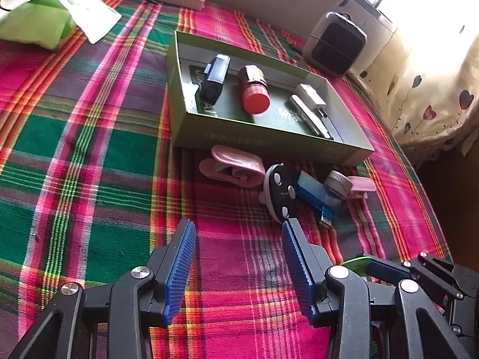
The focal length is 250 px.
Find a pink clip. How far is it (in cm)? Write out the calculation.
Location: (247, 170)
Edges: (205, 159), (264, 175)
Size in the image = sqrt((264 - 205)^2 + (175 - 159)^2) = 61 px
Actual size: about 4.7 cm
Depth = focal length * actual size / size in the image = 250 * 4.7 / 61 = 19.3 cm
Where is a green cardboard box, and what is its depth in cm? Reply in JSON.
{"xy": [278, 133], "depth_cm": 19.9}
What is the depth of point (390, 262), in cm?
16.6
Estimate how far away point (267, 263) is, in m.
0.160
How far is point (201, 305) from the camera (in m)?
0.125
